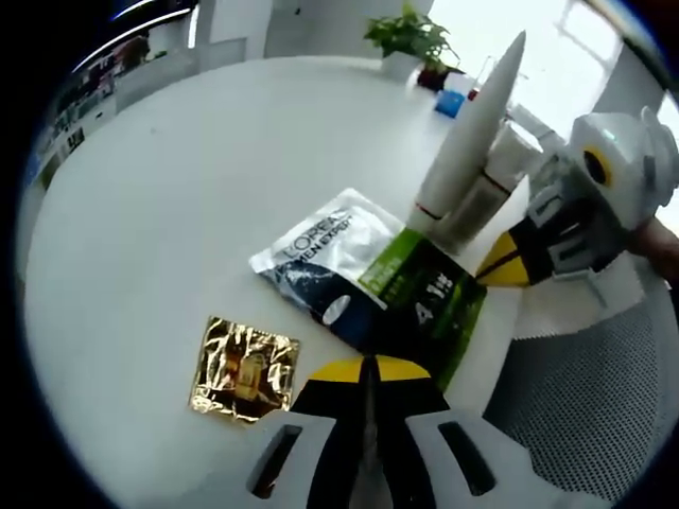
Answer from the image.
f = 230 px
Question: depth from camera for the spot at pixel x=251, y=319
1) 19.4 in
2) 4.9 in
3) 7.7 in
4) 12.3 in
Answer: 2)

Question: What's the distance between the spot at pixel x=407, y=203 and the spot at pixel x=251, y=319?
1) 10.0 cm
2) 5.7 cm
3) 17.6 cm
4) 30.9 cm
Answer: 3)

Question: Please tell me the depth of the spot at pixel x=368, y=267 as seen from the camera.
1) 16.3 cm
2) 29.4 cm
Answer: 1)

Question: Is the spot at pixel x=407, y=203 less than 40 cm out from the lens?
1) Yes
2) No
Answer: 1)

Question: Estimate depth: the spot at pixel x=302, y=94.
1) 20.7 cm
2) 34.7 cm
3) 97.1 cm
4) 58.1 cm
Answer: 2)

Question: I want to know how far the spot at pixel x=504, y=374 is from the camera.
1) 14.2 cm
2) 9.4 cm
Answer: 1)

